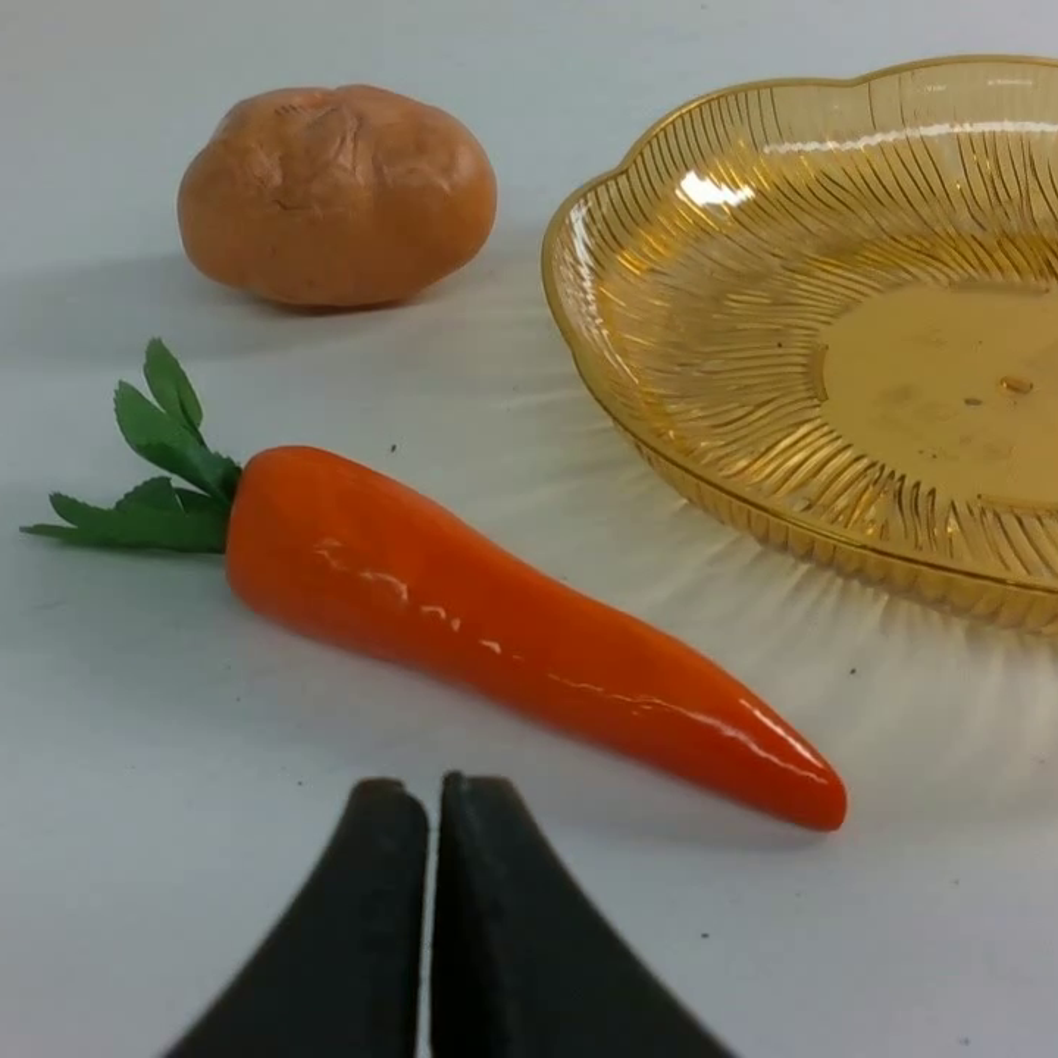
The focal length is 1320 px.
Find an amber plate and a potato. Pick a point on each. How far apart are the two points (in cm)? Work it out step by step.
Amber plate: at (941, 284), depth: about 39.4 cm
Potato: at (340, 196), depth: about 37.0 cm
Offset in the image plane: about 17.8 cm
Depth offset = 39.4 - 37.0 = 2.4 cm
Straight-line distance = sqrt(offset in the image plane^2 + depth offset^2) = sqrt(17.8^2 + 2.4^2) = 18.0 cm
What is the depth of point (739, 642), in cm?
30.2
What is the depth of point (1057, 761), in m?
0.275
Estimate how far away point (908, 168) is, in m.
0.412
